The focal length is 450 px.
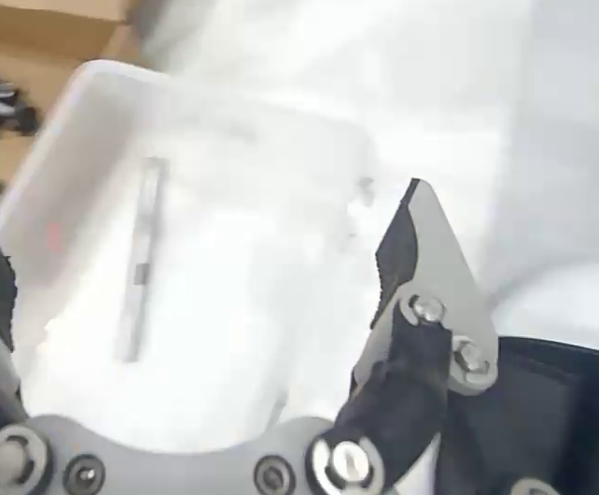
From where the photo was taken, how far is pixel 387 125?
33.7cm

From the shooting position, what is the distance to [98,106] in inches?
11.57

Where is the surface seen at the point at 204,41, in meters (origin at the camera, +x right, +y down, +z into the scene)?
(-0.081, -0.186, 0.378)

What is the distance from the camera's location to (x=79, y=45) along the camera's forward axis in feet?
1.192

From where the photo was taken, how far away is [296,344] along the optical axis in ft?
1.007

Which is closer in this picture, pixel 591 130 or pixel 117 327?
pixel 117 327

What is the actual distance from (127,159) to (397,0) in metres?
0.259

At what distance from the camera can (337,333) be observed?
30.6 centimetres

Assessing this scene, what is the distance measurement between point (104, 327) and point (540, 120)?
1087 millimetres

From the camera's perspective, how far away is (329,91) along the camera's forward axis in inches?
13.81

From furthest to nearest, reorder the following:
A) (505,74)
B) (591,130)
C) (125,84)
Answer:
(591,130), (505,74), (125,84)

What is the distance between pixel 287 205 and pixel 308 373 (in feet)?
0.363

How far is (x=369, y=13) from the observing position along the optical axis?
36.2cm

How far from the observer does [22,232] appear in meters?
0.274

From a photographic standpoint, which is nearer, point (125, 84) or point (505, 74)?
point (125, 84)

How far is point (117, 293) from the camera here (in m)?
0.325

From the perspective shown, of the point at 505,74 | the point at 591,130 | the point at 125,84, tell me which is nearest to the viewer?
the point at 125,84

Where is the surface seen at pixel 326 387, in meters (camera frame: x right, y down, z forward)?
(0.014, 0.084, 0.301)

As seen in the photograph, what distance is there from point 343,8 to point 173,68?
157mm

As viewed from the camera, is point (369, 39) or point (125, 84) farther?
point (369, 39)

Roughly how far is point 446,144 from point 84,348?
11.60 inches

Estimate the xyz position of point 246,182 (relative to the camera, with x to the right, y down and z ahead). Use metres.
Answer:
(-0.038, -0.048, 0.335)

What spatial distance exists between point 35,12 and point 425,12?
0.337 metres
